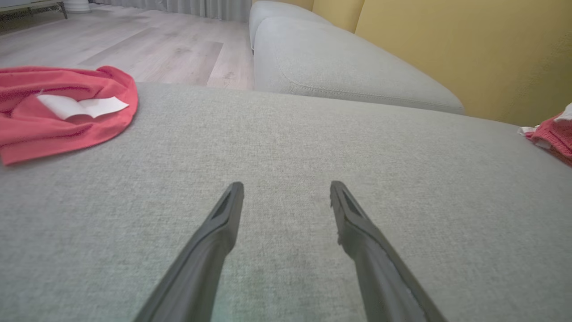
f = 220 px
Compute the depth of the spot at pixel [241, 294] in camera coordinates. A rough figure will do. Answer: 10 centimeters.
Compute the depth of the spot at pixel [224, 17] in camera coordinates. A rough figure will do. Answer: 300 centimeters.
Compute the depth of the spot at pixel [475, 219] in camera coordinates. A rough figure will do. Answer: 17 centimeters.
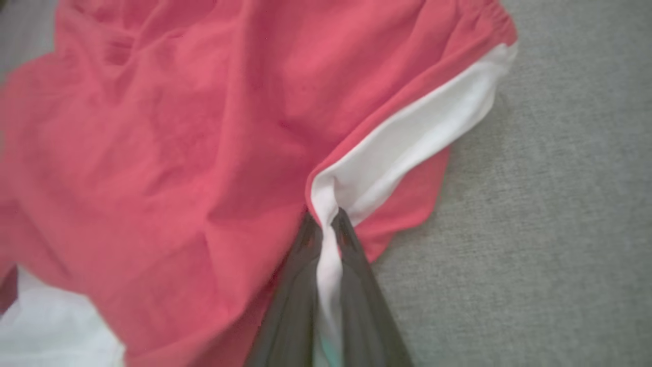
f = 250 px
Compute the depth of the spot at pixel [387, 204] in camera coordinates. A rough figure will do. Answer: 9 centimeters.
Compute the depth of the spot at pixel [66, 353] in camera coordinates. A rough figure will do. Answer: 11 centimeters.
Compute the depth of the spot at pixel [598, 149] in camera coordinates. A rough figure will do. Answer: 9 centimeters.
